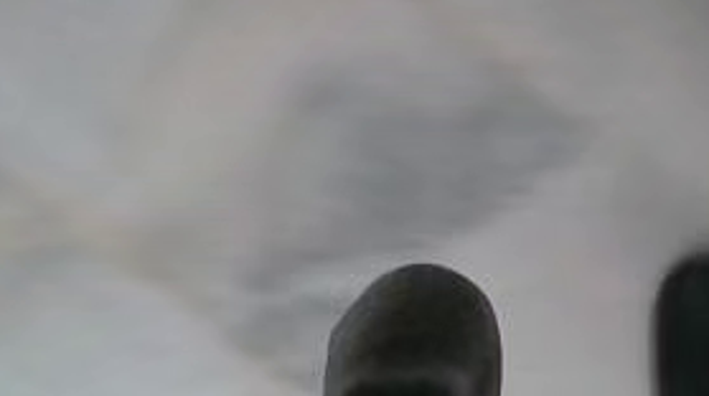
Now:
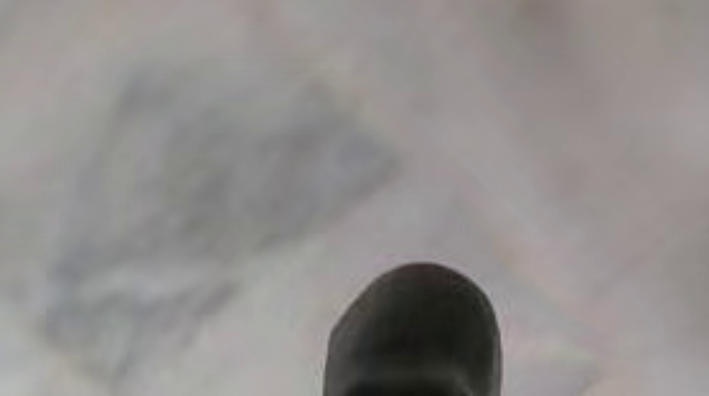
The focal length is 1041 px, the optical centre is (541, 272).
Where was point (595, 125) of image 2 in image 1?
out of view
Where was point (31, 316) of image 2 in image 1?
[225, 327]
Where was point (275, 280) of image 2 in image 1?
[469, 261]
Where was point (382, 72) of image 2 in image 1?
[556, 39]
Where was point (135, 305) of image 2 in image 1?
[329, 305]
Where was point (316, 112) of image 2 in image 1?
[494, 88]
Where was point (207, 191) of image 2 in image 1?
[390, 181]
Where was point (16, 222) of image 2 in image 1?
[200, 237]
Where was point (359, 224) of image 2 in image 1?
[549, 194]
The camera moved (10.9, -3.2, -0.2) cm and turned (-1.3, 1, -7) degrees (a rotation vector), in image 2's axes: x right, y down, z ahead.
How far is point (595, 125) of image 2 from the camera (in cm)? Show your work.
In image 1: out of view, so can't triangulate
Depth by eye ≈ 59.7 cm
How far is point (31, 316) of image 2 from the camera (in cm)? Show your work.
In image 1: (225, 327)
Lens distortion: small
Corrected for the turn = (225, 327) rotated by (1.3, -1, 7) degrees = (202, 263)
Parallax in x = 202 − 31 = 171 px
Pixels from centre = 202 − 541 = -339 px
Depth = (focal length × move right − pixels from centre × move ahead) / parallax = (1041 × 10.9 − (-339) × (-0.2)) / 171 = (11346.9 − 67.8) / 171 = 11279.1 / 171 = 66.0 cm
